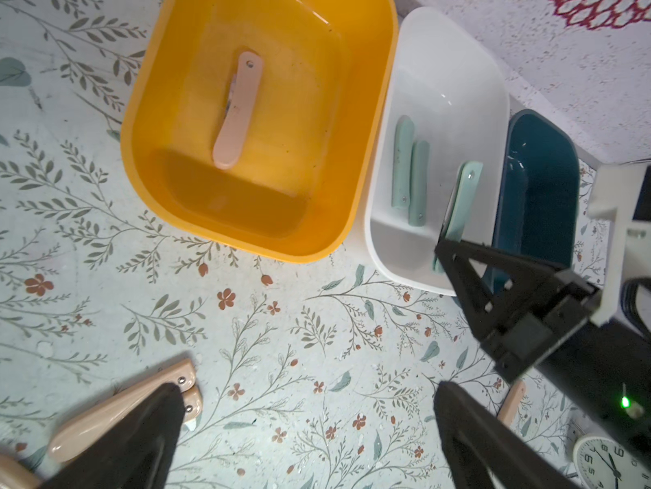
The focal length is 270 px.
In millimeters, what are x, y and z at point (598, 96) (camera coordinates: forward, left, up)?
(426, -410, 208)

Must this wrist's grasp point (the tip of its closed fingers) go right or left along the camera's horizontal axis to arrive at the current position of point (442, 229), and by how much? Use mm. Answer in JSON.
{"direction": "right", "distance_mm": 109}

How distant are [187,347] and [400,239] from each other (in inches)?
9.29

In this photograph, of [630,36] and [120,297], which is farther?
[630,36]

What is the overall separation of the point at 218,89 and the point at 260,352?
8.69 inches

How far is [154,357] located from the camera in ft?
0.710

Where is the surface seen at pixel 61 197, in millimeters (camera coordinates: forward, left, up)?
(191, 191, 32)

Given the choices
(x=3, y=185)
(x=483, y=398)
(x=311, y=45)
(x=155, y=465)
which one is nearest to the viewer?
(x=155, y=465)

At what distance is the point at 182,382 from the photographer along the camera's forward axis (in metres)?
0.219

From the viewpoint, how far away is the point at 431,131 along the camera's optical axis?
0.330 metres

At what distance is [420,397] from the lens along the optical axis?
1.099 feet

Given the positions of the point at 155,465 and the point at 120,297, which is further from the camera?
the point at 120,297

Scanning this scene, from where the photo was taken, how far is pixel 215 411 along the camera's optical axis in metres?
0.238

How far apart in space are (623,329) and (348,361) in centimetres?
20.9

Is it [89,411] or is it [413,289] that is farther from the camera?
[413,289]

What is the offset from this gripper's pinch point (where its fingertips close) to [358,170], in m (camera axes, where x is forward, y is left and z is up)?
(0.131, -0.030, 0.107)

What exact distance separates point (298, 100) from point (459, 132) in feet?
0.687

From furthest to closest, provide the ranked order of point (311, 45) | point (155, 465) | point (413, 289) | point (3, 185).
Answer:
1. point (413, 289)
2. point (311, 45)
3. point (3, 185)
4. point (155, 465)

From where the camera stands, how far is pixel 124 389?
0.208 metres

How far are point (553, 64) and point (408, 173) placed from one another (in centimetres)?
28.3

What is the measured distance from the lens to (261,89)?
245mm

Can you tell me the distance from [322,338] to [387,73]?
0.778 ft

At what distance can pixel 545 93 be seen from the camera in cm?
43.7

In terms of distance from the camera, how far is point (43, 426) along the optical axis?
186 mm

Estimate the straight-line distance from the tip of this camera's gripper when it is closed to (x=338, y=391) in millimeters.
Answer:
216

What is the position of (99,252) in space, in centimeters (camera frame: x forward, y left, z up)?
(20.0, 17.0, -0.6)

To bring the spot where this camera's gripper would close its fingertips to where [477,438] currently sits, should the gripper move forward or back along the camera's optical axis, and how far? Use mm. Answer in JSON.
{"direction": "back", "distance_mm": 26}
